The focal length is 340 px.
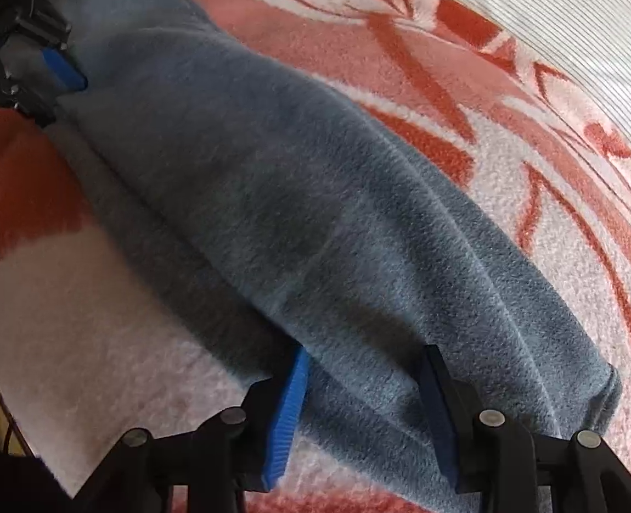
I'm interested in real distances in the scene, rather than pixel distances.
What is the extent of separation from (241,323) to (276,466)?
0.064 metres

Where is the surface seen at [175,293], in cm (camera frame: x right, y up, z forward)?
(-5.7, -1.4, 13.0)

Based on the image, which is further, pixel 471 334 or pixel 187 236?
pixel 187 236

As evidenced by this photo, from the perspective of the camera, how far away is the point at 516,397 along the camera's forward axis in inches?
4.05

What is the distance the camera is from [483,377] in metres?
0.107

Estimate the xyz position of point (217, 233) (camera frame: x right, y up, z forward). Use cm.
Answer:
(-3.9, 0.9, 13.1)

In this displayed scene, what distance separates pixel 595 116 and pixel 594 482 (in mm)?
606

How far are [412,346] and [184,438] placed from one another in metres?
0.081

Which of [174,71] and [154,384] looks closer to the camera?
[154,384]

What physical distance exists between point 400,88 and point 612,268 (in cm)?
25.7

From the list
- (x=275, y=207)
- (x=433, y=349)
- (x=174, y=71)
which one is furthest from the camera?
(x=174, y=71)

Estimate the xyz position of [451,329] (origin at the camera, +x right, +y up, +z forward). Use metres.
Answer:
(0.049, -0.026, 0.114)

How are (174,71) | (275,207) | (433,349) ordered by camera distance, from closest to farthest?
1. (433,349)
2. (275,207)
3. (174,71)

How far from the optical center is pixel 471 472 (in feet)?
0.183

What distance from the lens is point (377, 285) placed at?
0.395 feet

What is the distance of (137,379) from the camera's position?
0.113 m

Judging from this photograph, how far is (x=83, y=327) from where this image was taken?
0.385 ft

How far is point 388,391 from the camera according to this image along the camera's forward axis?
0.110 metres

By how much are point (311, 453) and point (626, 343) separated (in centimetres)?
25.5

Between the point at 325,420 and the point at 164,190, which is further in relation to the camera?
the point at 164,190

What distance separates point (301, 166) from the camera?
137 millimetres

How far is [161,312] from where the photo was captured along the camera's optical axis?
128 millimetres

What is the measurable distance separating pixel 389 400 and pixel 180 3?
41.1 centimetres
